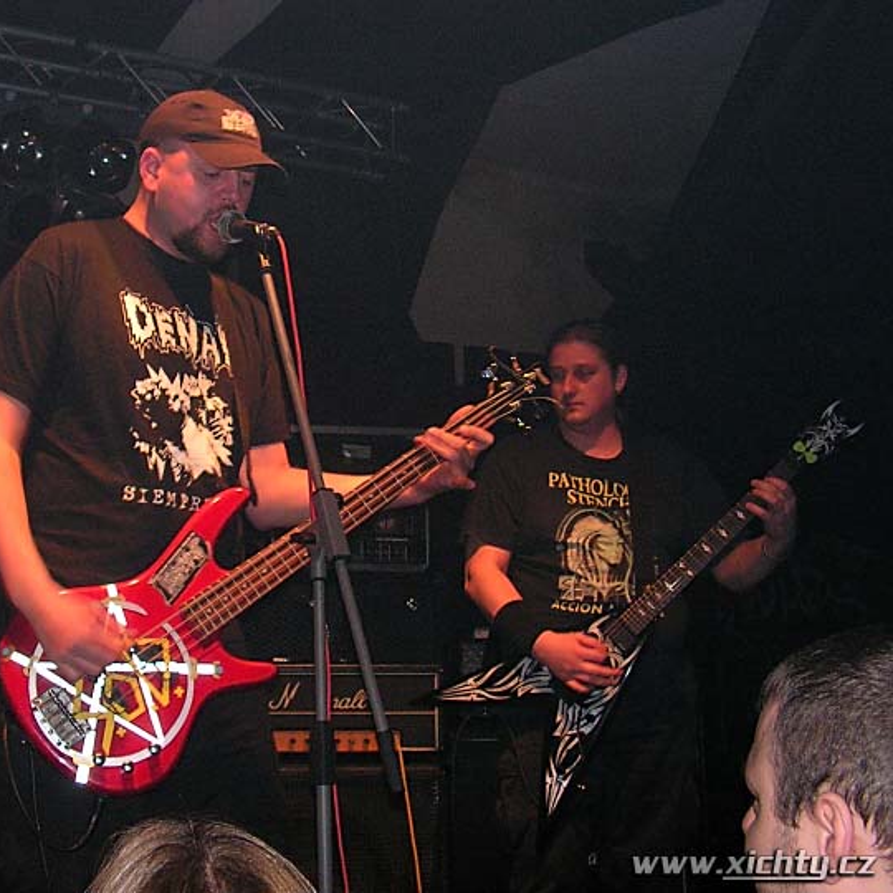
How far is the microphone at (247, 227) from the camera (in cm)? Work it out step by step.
Edges: (219, 219), (280, 239)
Physical size across the view: about 9.6 cm
Apparent size = sqrt((280 - 219)^2 + (239 - 219)^2) = 64 px
Focal length: about 1310 px
Distance = focal length * physical size / apparent size = 1310 * 9.6 / 64 = 196.5 cm
